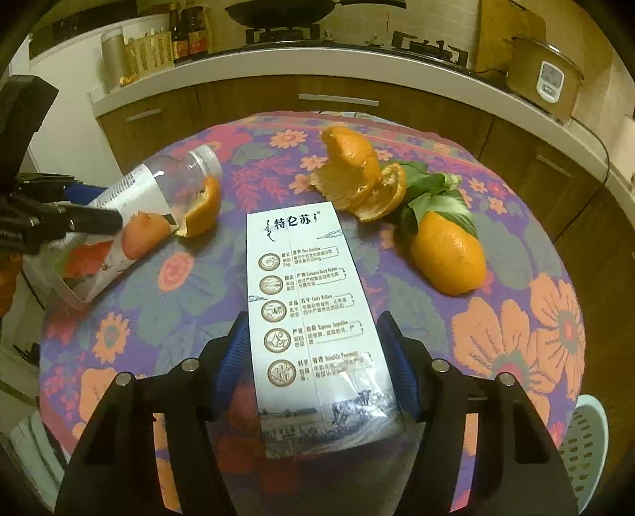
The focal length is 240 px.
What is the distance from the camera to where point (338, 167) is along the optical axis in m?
0.178

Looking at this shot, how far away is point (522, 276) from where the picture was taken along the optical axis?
6.07 inches

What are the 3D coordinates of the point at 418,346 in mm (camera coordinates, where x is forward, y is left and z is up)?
(84, -39, -34)

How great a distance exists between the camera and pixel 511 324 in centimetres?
13.0

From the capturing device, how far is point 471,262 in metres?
0.136

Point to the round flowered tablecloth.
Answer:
[536, 337]

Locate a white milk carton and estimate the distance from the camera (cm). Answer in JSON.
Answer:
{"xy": [314, 302], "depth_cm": 10.0}

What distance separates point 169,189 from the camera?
0.158m

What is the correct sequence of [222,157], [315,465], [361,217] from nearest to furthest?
[315,465], [361,217], [222,157]

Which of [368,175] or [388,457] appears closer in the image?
[388,457]

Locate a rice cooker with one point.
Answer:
(548, 79)

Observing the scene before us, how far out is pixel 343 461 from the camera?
91mm

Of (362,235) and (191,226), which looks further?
(362,235)

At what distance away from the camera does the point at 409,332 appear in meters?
0.136

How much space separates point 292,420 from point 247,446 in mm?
55

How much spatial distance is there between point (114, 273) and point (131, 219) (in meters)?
0.050

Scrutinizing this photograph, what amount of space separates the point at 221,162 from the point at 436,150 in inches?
10.93

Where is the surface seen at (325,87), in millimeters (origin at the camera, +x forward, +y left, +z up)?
(354, -15, 301)

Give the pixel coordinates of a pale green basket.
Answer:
(584, 449)

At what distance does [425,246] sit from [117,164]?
0.883 m

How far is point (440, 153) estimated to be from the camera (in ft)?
0.898
